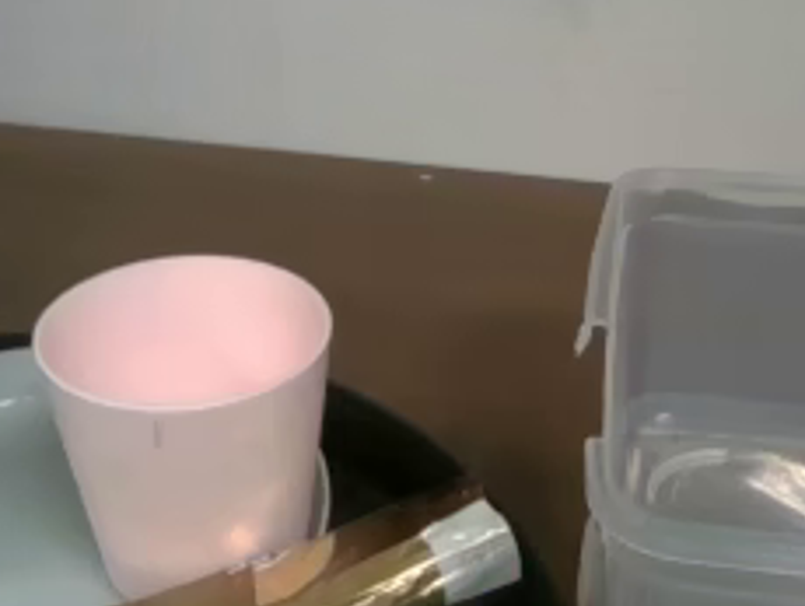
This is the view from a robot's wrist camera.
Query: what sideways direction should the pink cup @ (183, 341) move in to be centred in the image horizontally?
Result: right
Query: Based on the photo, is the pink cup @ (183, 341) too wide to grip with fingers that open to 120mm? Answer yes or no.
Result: No
